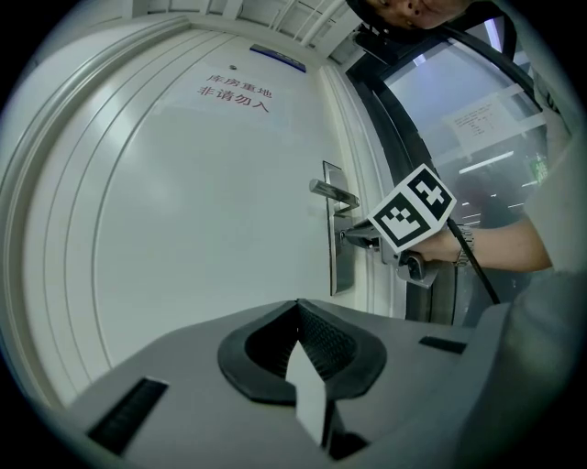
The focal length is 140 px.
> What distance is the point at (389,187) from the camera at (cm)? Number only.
45.7
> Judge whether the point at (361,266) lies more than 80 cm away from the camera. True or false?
False.
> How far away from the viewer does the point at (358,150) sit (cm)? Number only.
37.8
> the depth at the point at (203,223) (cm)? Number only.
18.9
